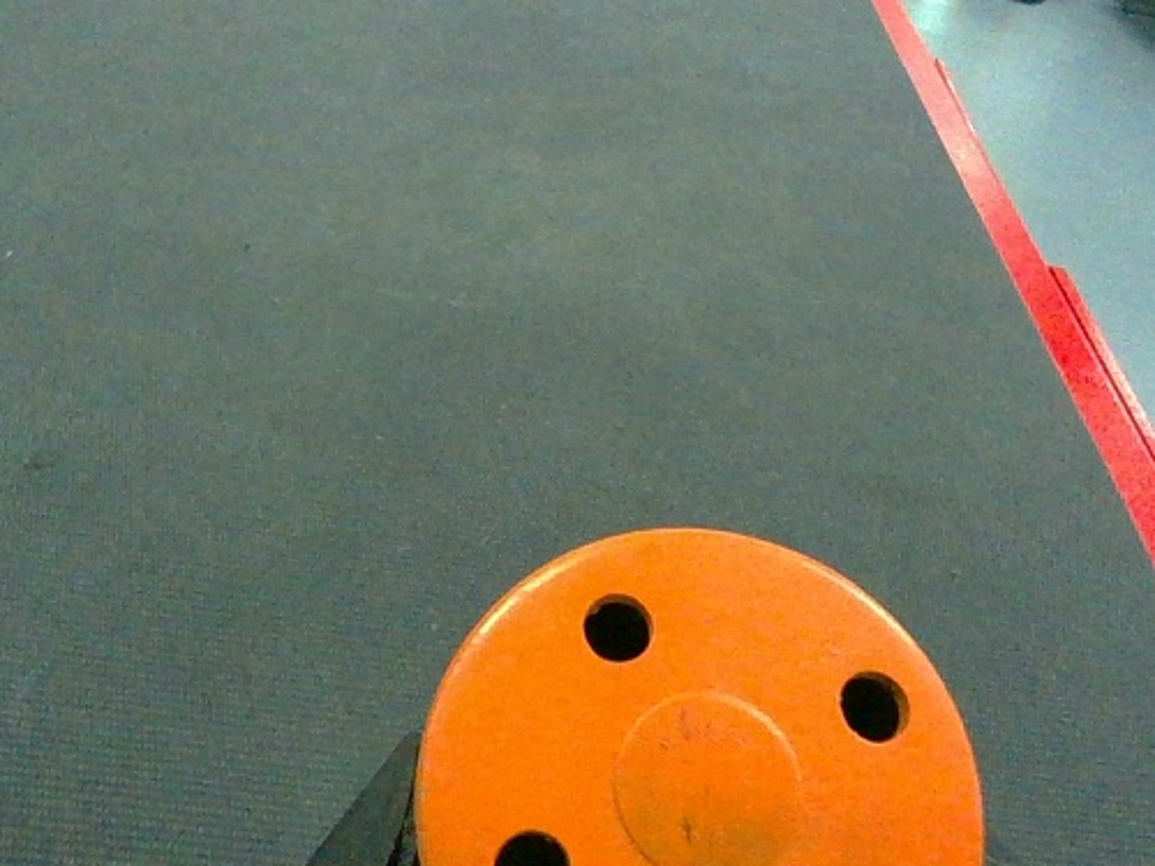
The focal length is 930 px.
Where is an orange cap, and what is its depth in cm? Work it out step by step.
Position in the image: (701, 784)
Edge pixels: (416, 788), (978, 788)
Size in pixels = 978 - 416 = 562 px
Physical size ~ 4.4 cm
Distance = focal length * physical size / size in pixels = 930 * 4.4 / 562 = 7.3 cm
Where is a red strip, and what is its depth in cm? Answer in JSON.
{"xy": [1119, 451], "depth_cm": 38.9}
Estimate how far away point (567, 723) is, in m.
0.073
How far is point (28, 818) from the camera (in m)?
0.221
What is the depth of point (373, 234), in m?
0.396
